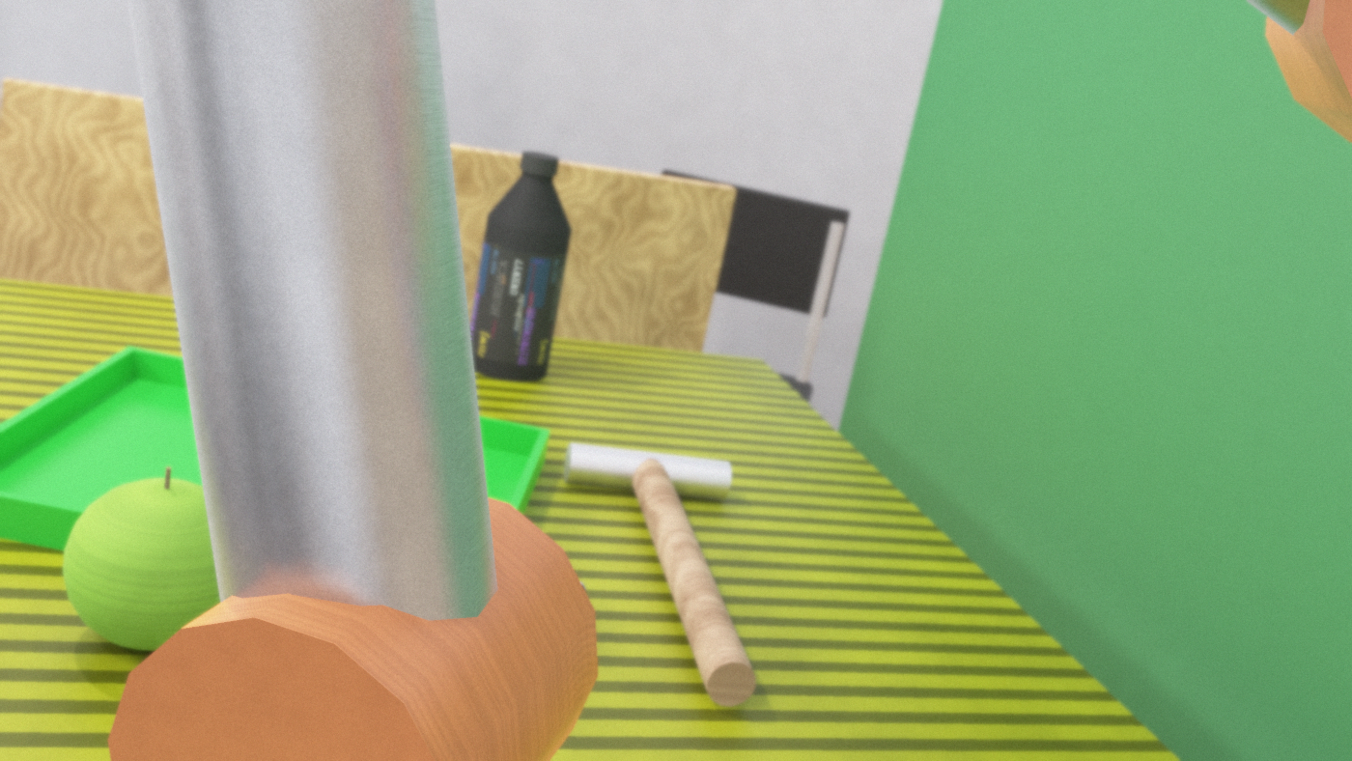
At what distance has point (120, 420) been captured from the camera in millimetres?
851

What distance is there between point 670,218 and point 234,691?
114.9 cm

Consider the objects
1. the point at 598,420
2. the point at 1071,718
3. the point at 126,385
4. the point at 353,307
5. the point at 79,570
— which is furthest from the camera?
the point at 598,420

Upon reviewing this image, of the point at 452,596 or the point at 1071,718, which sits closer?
the point at 452,596

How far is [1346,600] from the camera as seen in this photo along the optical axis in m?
0.741

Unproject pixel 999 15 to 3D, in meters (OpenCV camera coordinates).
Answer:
(0.273, -0.308, 1.141)

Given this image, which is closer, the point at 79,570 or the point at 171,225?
the point at 171,225

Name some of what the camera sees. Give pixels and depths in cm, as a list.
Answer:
- hammer [678, 549]: 77.7 cm

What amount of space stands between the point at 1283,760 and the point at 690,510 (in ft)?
1.259

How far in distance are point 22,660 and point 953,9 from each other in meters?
0.940

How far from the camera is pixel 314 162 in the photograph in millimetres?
294

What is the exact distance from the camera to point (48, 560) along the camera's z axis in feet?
2.217

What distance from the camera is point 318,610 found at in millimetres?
310

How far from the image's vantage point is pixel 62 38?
4369mm

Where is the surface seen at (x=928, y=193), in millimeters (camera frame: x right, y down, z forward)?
(229, -170, 1227)

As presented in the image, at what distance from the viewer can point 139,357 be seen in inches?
36.21

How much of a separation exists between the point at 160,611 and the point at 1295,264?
64.9cm

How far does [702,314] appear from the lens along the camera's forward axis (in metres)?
1.475
